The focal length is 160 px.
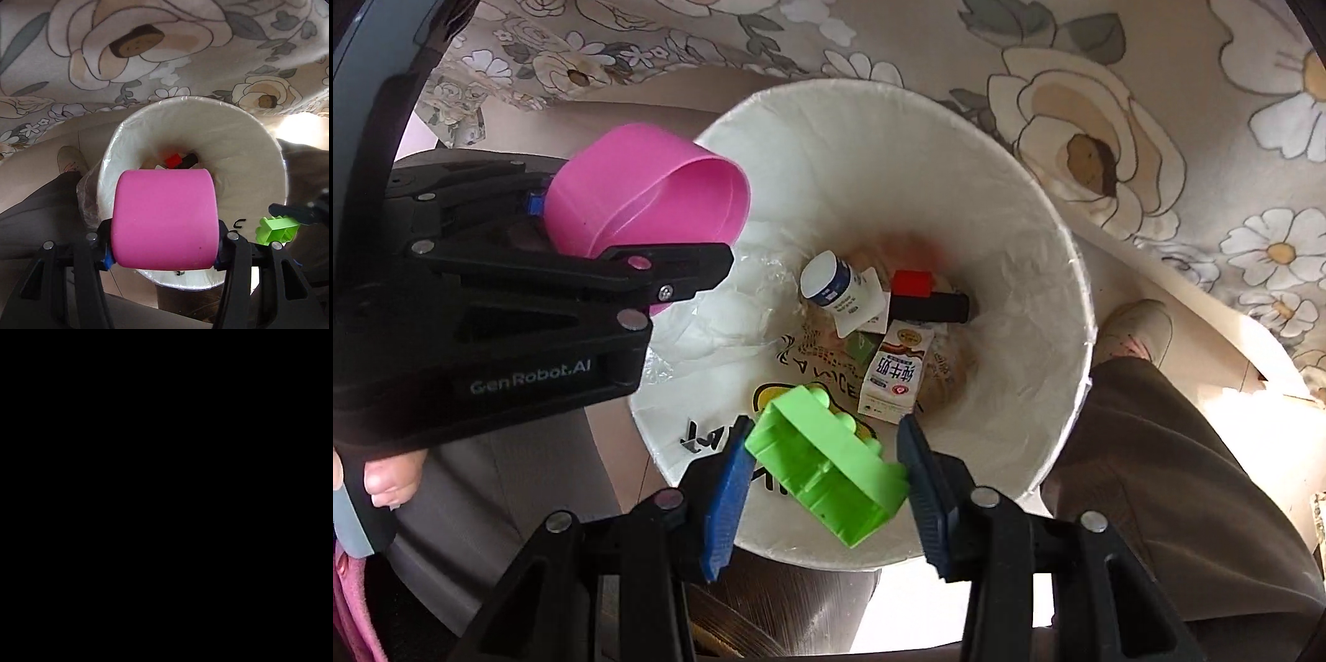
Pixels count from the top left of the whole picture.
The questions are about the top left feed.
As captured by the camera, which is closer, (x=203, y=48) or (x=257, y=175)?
(x=203, y=48)

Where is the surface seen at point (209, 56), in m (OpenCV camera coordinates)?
(0.028, -0.068, 0.077)

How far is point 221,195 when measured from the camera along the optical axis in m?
0.343

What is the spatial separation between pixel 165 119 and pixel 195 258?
169mm

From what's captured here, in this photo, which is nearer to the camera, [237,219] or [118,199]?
[118,199]

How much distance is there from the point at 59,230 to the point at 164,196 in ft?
0.575

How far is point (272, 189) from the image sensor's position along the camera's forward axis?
0.195 metres

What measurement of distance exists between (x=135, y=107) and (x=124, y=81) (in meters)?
0.073

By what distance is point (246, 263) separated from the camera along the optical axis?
2.09 inches

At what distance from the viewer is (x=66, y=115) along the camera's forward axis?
0.445 ft

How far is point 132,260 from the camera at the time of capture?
2.54 inches

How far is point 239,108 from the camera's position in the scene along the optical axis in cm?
16.2

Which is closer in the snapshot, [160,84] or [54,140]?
[160,84]

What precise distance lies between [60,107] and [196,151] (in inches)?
13.46

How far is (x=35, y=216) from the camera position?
0.473 ft

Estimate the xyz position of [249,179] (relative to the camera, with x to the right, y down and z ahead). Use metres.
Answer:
(0.152, 0.025, 0.249)

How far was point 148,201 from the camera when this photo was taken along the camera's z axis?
0.244 feet

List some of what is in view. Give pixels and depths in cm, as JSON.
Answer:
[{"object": "floral bedspread", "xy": [137, 51], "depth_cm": 6.6}]
